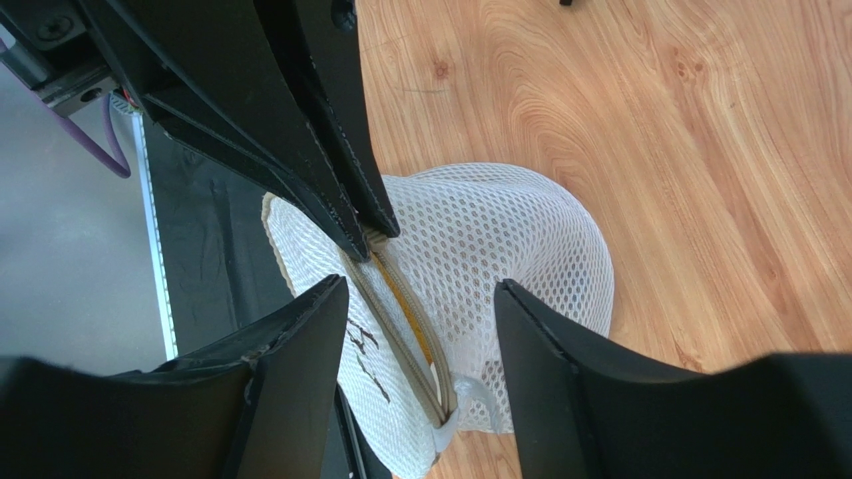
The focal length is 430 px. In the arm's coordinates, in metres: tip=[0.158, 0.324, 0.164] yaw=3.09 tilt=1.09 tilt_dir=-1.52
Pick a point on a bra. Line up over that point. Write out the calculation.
Bra: at (408, 305)
Where the gripper would land: (424, 290)
Offset right in the image ≈ -0.005 m
Offset up in the image ≈ -0.006 m
Image right, in the arm's axes = (cos(yaw), sin(yaw)) = (cos(3.09), sin(3.09)) = (-0.999, 0.052)
Image up, in the arm's axes = (-sin(yaw), cos(yaw)) = (-0.052, -0.999)
Move = offset right · image right + offset up · image up = -0.005 · (-0.999, 0.052) + (-0.006) · (-0.052, -0.999) = (0.005, 0.006) m
New position = tip + move = (0.158, 0.324) + (0.005, 0.006) = (0.163, 0.330) m
Length of the move = √(0.005² + 0.006²) = 0.008 m
Lined up before moving (within 0.02 m)? 0.008 < 0.02, so yes
